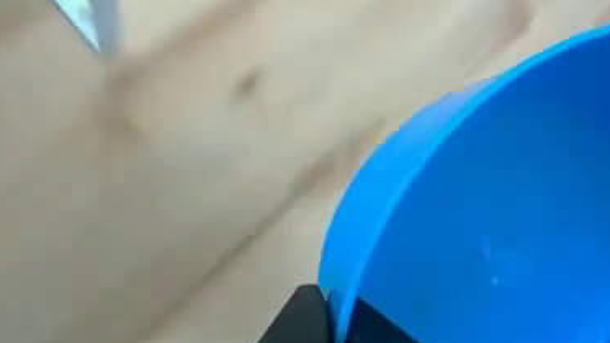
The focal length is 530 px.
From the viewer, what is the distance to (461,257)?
14.0 centimetres

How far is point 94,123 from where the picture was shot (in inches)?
11.25

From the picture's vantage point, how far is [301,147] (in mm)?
322

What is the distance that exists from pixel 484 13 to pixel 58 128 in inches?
11.32

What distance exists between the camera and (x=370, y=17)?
351mm

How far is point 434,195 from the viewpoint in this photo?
132 mm

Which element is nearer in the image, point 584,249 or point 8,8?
point 584,249

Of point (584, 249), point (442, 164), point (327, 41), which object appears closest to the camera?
point (442, 164)

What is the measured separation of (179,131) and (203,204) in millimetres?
44

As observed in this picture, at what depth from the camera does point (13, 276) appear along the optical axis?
261 mm

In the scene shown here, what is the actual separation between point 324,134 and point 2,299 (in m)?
0.20

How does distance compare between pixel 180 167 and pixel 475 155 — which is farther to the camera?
pixel 180 167

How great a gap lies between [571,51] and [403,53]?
0.25 meters

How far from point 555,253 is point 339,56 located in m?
0.22

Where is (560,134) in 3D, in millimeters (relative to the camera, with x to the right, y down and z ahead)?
(64, -9, 137)

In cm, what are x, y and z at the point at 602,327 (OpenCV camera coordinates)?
(8.8, 4.6, 15.5)

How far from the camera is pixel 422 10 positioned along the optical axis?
1.195ft

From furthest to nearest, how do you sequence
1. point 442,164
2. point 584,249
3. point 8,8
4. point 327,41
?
point 327,41 → point 8,8 → point 584,249 → point 442,164

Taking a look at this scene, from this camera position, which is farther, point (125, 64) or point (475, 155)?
point (125, 64)

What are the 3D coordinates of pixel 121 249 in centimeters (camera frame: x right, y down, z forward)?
(-9.9, 4.2, 28.0)

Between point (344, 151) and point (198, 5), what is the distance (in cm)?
12.1

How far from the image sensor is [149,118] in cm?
29.6

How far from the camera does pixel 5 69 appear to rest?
0.28m
